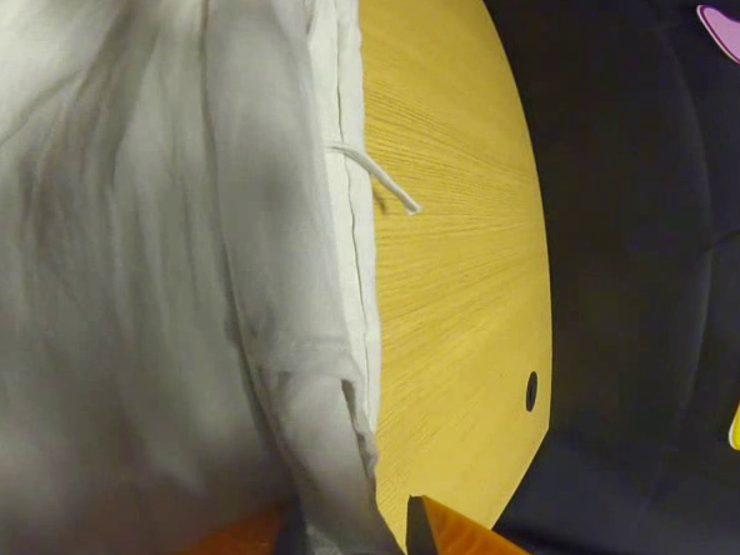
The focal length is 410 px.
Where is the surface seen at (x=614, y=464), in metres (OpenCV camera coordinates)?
(0.414, 0.333, 0.506)

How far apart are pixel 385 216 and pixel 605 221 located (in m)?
0.413

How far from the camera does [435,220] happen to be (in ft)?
0.883

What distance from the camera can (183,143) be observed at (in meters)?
0.110

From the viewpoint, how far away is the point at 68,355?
0.264 ft

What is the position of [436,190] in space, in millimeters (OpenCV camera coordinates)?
(47, -70, 275)

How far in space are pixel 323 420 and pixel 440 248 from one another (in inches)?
7.40

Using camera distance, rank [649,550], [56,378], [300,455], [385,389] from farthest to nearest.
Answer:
1. [649,550]
2. [385,389]
3. [300,455]
4. [56,378]

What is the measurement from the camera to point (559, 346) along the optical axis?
22.63 inches

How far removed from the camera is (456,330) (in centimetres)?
28.5

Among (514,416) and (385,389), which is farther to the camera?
(514,416)

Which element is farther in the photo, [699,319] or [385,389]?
[699,319]

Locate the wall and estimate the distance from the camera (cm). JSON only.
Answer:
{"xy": [684, 309], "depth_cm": 41.0}

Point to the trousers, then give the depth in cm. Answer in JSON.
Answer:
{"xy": [59, 246], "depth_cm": 8.6}

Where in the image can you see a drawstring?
(396,190)

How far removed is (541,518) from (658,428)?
268mm

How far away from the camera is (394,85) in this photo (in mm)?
243

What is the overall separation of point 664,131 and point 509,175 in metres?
0.244

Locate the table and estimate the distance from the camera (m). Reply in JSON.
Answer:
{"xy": [459, 246], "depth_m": 0.297}

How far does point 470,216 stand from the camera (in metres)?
0.319

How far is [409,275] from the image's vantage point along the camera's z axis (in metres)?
0.237
